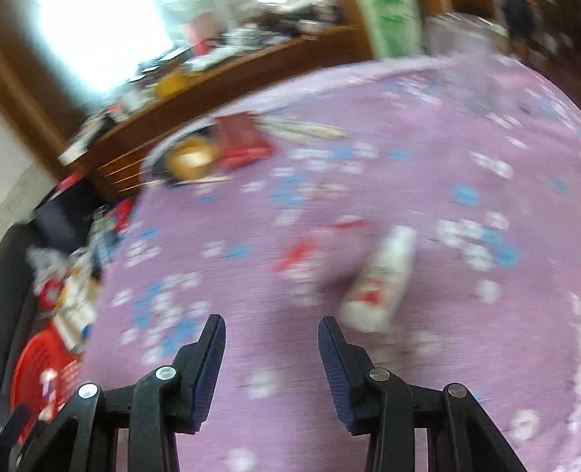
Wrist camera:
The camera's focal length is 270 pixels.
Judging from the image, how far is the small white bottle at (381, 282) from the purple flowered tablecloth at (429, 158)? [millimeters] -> ~187 mm
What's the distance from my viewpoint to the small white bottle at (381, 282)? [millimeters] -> ~182 mm
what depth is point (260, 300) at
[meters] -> ~0.24 m
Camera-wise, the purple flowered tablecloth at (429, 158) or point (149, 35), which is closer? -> The purple flowered tablecloth at (429, 158)
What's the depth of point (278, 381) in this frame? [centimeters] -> ~19 cm
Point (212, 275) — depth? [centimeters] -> ~28 cm
